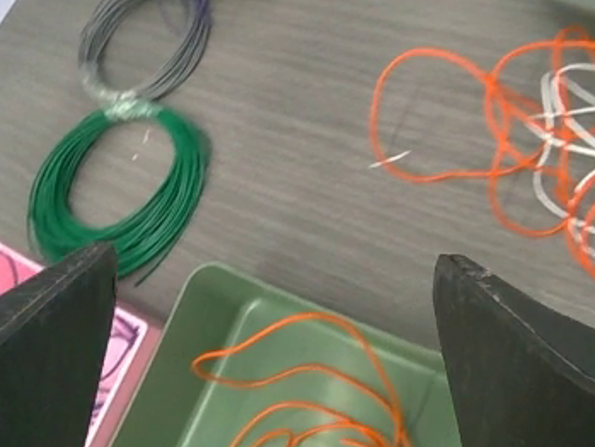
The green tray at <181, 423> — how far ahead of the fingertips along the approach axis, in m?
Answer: 0.056 meters
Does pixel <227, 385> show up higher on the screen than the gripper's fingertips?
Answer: no
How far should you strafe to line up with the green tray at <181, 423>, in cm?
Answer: 5.4 centimeters left
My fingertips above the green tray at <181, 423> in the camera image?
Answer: yes
